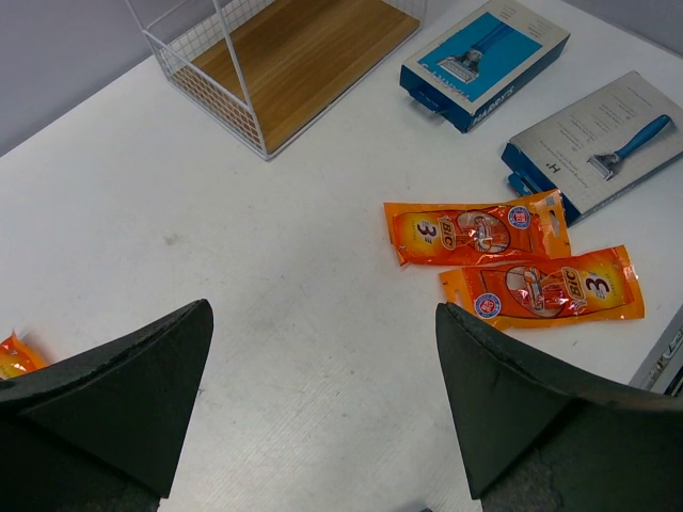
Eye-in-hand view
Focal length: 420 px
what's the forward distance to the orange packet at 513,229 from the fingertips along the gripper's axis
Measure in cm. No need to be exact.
22 cm from the fingertips.
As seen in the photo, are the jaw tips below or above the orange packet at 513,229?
The jaw tips appear below the orange packet at 513,229 in the photo.
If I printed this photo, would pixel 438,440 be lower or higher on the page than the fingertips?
In the photo, pixel 438,440 appears lower than the fingertips.
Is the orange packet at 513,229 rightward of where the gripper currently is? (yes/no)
yes
